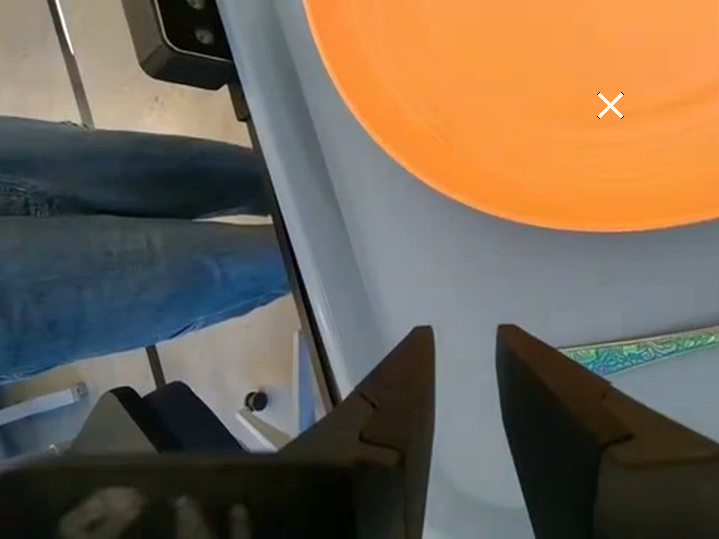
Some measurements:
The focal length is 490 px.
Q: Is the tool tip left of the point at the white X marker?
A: Yes
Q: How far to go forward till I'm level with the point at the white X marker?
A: Roughly 9.3 cm.
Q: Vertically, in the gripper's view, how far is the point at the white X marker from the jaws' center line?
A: Should be 5.0 cm up.
